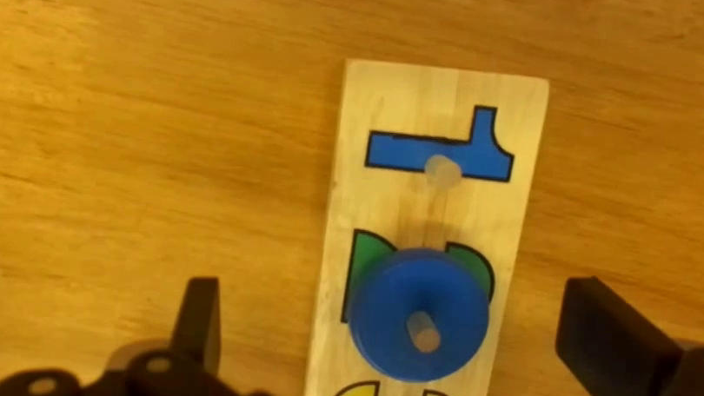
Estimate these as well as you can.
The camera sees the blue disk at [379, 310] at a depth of 17.7 cm.
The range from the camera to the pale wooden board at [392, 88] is 17.4 cm.
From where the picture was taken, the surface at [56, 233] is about 18.1 cm away.
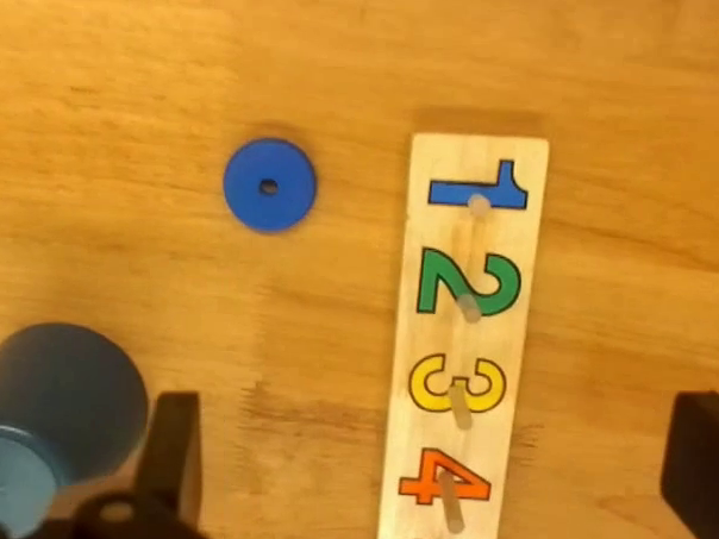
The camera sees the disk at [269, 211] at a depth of 36.7 cm.
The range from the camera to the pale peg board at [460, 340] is 38.2 cm.
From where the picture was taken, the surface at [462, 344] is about 38.3 cm away.
